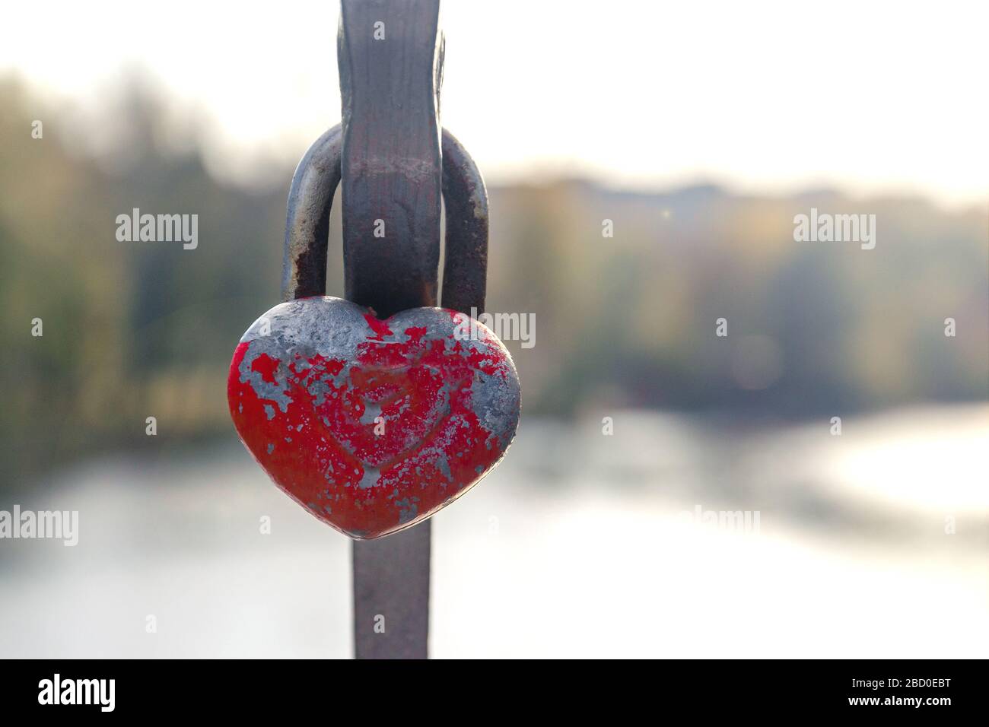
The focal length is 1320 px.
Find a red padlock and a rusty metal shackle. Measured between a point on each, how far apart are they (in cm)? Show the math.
Red padlock: at (373, 377), depth ≈ 22.8 cm
Rusty metal shackle: at (319, 207), depth ≈ 24.4 cm
Offset in the image plane ≈ 3.3 cm
Depth offset = 24.4 - 22.8 = 1.6 cm
Straight-line distance = √(offset in the image plane² + depth offset²) = √(3.3² + 1.6²) = 3.7 cm
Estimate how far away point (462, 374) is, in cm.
23.1
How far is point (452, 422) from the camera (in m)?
0.229
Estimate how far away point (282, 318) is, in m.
0.229
